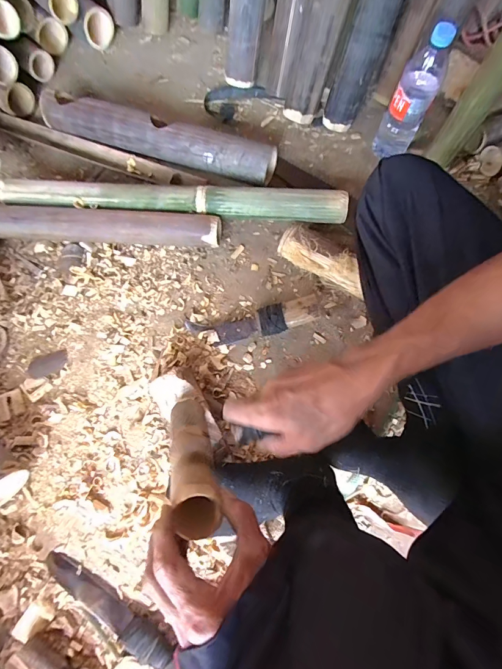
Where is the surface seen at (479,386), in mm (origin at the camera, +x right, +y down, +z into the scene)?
(250, 57, 373)

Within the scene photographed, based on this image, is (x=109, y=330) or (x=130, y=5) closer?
(x=109, y=330)

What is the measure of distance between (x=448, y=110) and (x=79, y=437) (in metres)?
1.005

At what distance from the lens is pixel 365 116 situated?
2.494ft

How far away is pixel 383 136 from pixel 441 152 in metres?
0.122

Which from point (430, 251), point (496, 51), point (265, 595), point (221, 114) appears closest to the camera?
point (265, 595)

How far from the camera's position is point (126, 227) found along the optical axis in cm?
60.9

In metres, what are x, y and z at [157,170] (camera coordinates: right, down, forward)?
(-0.191, -0.334, 0.694)

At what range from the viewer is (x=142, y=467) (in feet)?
1.799

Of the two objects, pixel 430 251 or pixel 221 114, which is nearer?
pixel 430 251

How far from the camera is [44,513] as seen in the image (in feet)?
1.741

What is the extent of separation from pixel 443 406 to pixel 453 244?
19.8cm

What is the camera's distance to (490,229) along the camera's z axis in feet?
1.327

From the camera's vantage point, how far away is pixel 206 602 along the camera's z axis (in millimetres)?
254

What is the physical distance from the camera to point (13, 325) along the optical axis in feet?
2.016

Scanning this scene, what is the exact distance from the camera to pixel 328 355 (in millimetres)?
607

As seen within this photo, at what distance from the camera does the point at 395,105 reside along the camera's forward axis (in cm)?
60.3

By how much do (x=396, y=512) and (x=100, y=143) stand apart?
87.7 cm

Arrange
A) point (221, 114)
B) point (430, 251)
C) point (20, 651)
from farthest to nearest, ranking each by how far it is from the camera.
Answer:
point (221, 114), point (20, 651), point (430, 251)

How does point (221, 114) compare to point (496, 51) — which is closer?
point (496, 51)

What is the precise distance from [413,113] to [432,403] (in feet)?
1.689

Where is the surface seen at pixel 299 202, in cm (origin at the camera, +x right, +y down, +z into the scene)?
(8.7, -23.5, 60.7)

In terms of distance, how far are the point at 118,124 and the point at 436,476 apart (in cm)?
79.8
